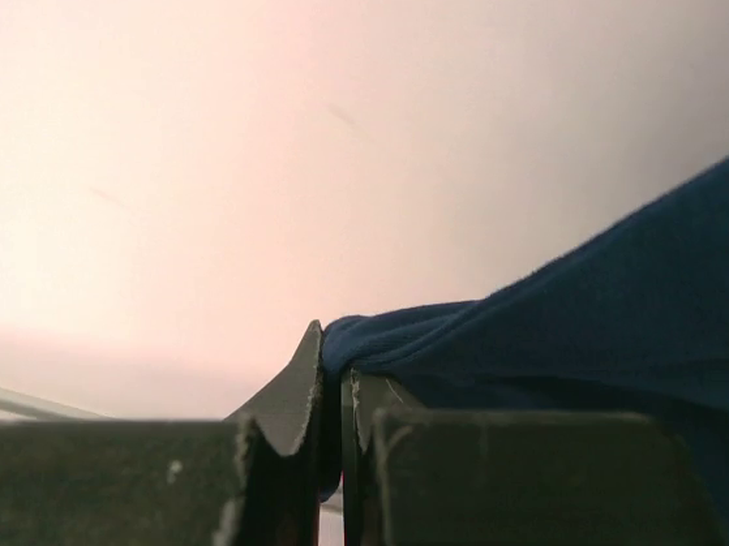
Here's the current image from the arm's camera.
From the camera, how far is point (74, 243)? No need to be exact.
Answer:
33 cm
Estimate depth: point (608, 446). No need to be exact.
Answer:
3 cm
am i right that point (497, 160) is further from camera than point (412, 262)
True or false?
Answer:
false
Compute the depth of point (14, 138) in camera coordinates. No need to be exact.
Answer:
28 cm
distance from camera to point (330, 347)? No need to be exact.
Answer:
12 cm
Give me the range from the camera to point (260, 30). No need to be exact.
Answer:
24 cm
If you measured straight from point (14, 138) to point (260, 30) with a ruler, what would you get? No need to be exact.
Answer:
16 cm
How far is point (497, 160) away from point (330, 347)? No need to be exact.
Answer:
21 cm
